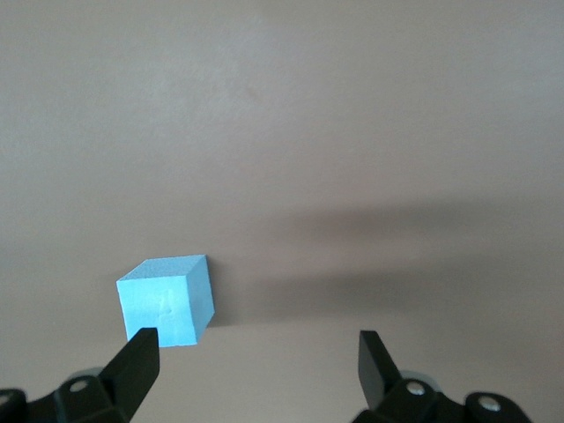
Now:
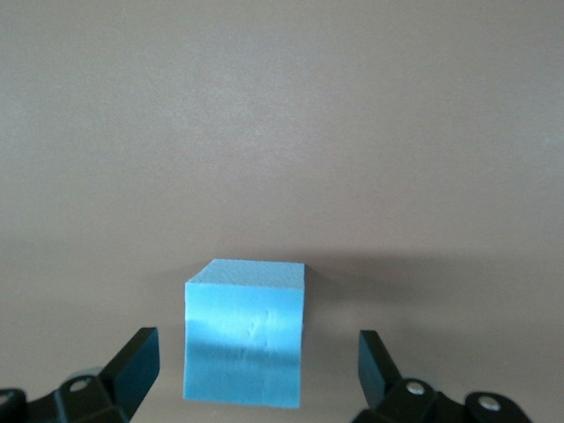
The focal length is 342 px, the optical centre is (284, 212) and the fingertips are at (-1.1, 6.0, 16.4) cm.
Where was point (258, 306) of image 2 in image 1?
[162, 293]
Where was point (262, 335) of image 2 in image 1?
[166, 315]
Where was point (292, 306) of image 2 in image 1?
[180, 290]
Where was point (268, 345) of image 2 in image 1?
[172, 323]
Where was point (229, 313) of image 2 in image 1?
[146, 300]
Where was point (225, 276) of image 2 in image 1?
[144, 272]
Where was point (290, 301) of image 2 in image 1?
[179, 287]
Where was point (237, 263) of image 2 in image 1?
[158, 261]
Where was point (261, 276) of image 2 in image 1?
[167, 269]
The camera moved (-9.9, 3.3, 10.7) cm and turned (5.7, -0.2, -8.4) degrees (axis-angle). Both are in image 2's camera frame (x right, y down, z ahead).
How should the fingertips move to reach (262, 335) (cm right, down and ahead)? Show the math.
Match in image 1: (166, 315)
Lens distortion: small
With the camera's turn undone = (166, 315) rotated by (-5.7, 0.2, 8.4) degrees = (147, 334)
Disparity in x = 147 - 262 = -115 px
Pixels from centre = 147 - 284 = -137 px
Depth = (focal length * move right - pixels from centre * move ahead) / disparity = (342 * (-9.9) - (-137) * 10.7) / (-115) = (-3385.8 - (-1465.9)) / (-115) = -1919.9 / (-115) = 16.7 cm
Right of the camera = (x - centre x) * depth / focal length = (262 - 284) * 16.7 / 342 = -1.1 cm
Down from the camera = (y - centre y) * depth / focal length = (335 - 212) * 16.7 / 342 = 6.0 cm
From the fingertips = (right, down, depth) - fingertips = (-1.1, 6.0, 16.7) - (-1.1, 6.0, 16.4) = (0.0, 0.0, 0.3) cm
Between the fingers? yes
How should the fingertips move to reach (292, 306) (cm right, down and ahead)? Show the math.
Match in image 1: (180, 290)
Lens distortion: small
With the camera's turn undone = (180, 290) rotated by (-5.7, 0.2, 8.4) degrees = (166, 310)
Disparity in x = 166 - 292 = -126 px
Pixels from centre = 166 - 284 = -118 px
Depth = (focal length * move right - pixels from centre * move ahead) / disparity = (342 * (-9.9) - (-118) * 10.7) / (-126) = (-3385.8 - (-1262.6)) / (-126) = -2123.2 / (-126) = 16.9 cm
Right of the camera = (x - centre x) * depth / focal length = (292 - 284) * 16.9 / 342 = 0.4 cm
Down from the camera = (y - centre y) * depth / focal length = (306 - 212) * 16.9 / 342 = 4.6 cm
From the fingertips = (right, down, depth) - fingertips = (0.4, 4.6, 16.9) - (-1.1, 6.0, 16.4) = (1.5, -1.4, 0.5) cm
Between the fingers? maybe
